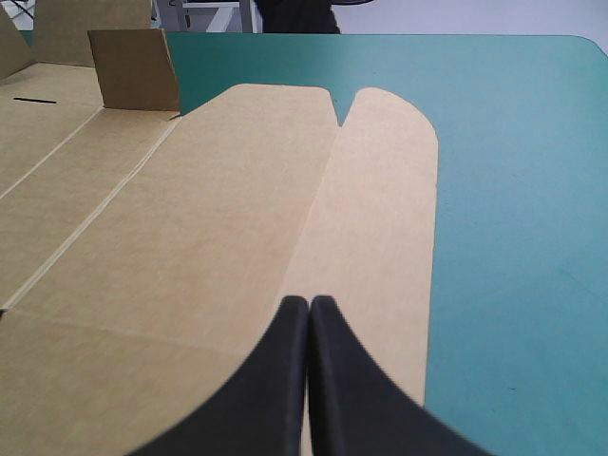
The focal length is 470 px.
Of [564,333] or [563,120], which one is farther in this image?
[563,120]

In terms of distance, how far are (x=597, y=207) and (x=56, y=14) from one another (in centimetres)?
64.4

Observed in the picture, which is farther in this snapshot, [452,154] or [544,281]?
[452,154]

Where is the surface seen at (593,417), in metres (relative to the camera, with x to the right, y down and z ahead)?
(0.161, 0.117, 0.262)

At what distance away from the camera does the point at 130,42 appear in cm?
46.8

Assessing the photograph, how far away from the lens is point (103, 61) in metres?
0.484

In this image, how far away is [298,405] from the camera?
0.075 m

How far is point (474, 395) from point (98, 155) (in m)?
0.375

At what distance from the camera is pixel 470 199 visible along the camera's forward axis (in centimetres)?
40.7

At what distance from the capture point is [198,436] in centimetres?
6.3

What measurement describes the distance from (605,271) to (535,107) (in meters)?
0.244

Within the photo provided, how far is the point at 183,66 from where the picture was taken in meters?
0.638

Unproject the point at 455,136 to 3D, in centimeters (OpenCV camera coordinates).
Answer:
(15.7, -7.2, 48.6)

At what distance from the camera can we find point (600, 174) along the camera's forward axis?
43.1cm

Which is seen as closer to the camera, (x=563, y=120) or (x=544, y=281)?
(x=544, y=281)

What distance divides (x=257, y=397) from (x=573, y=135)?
0.504 metres

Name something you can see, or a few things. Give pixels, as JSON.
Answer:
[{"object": "rounded lid", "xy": [285, 190]}]

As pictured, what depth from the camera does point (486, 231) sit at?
1.236 ft
